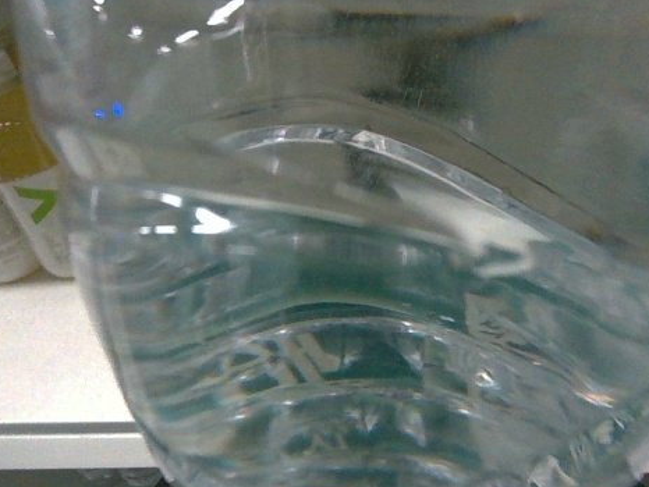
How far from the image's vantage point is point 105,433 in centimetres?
33.8

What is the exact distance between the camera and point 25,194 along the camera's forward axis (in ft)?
1.33

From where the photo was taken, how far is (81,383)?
376mm

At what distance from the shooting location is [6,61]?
15.78 inches

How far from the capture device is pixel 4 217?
442 mm

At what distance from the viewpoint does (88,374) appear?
0.38 meters

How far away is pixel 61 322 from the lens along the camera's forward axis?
1.419 ft

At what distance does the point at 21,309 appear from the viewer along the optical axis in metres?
0.46
